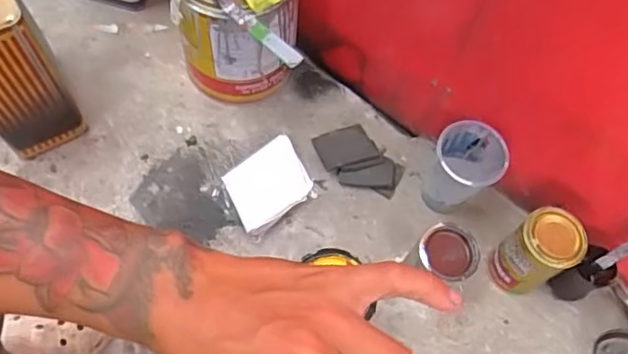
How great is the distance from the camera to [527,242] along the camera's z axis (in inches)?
25.96

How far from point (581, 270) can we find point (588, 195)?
0.310 ft

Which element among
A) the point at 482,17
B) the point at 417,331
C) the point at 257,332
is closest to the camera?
the point at 257,332

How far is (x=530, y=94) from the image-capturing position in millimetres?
664

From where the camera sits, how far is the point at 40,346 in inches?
24.73

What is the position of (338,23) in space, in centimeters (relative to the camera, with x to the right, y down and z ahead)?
(3.5, -21.5, 80.7)

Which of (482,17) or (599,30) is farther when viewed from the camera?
(482,17)

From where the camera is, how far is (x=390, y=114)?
869mm

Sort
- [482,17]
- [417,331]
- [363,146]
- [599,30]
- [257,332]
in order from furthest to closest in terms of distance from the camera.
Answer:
[363,146] > [417,331] > [482,17] > [599,30] > [257,332]

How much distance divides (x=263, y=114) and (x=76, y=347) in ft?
1.298

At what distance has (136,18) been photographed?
900 millimetres

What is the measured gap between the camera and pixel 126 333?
266 mm

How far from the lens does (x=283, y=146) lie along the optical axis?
2.620ft

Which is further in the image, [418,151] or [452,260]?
[418,151]

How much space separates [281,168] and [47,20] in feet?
1.448

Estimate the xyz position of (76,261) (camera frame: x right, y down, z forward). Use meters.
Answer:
(-0.107, 0.038, 0.259)

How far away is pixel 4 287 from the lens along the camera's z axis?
0.841 ft

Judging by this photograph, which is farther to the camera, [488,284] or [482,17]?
[488,284]

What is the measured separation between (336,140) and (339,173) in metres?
0.055

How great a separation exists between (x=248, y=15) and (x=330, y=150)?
238mm

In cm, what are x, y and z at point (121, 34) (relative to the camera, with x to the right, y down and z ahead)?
(-29.6, -21.9, 88.1)

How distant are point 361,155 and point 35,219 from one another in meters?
0.578

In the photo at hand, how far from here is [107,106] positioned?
2.706 feet
